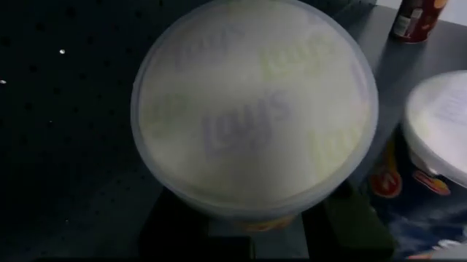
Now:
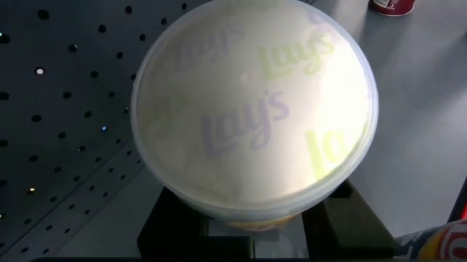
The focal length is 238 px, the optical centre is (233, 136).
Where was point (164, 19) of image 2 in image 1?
hidden
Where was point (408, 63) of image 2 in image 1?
[419, 80]
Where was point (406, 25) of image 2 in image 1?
[421, 50]
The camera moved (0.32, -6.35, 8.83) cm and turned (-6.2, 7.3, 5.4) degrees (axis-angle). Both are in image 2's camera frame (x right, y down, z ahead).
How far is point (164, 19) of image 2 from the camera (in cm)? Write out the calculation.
Match in image 1: hidden, so can't triangulate
Estimated depth: about 22.1 cm
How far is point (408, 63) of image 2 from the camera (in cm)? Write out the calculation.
Match in image 1: (419, 80)
Lens distortion: small
Without the rotation = (419, 80) rotated by (6.2, -7.3, -5.4) degrees = (373, 43)
Parallax in x = 373 - 408 = -35 px
Pixels from centre = 373 - 233 = 140 px
Depth = (focal length * move right - pixels from centre * move ahead) / parallax = (238 * 0.32 - 140 * 8.83) / (-35) = (76.16 - 1236.2) / (-35) = -1160.04 / (-35) = 33.1 cm
